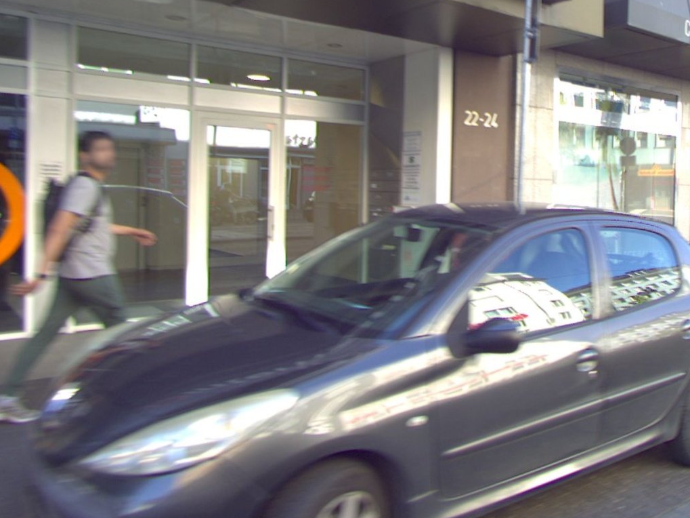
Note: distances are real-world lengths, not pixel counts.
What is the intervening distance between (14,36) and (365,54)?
3.75m

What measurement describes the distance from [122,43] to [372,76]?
2.91 m

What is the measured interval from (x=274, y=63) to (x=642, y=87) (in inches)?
227

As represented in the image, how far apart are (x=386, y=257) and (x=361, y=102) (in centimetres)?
581

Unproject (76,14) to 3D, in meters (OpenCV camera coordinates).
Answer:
(-2.57, -2.28, 6.84)

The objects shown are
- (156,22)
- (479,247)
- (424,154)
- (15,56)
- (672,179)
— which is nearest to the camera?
(479,247)

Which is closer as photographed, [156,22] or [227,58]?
[156,22]

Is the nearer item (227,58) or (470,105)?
(470,105)

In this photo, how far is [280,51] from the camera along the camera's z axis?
794 cm

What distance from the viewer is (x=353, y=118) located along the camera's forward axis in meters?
8.52

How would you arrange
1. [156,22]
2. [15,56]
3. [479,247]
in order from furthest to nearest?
[156,22] > [15,56] > [479,247]

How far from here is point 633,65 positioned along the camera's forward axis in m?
8.85

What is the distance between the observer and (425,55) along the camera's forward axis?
754 cm

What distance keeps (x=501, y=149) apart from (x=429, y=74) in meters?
1.26

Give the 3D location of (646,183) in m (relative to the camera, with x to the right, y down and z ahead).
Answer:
(4.83, -1.14, 10.16)

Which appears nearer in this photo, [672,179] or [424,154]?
[424,154]

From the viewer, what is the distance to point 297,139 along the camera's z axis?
467 inches

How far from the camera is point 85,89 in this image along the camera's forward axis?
6931 mm

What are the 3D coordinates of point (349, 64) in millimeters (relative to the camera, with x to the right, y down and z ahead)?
(70, -2364, 8431)

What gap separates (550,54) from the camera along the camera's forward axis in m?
7.99

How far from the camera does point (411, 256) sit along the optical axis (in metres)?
3.41

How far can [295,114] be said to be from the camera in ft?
26.6

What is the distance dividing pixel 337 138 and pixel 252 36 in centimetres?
325
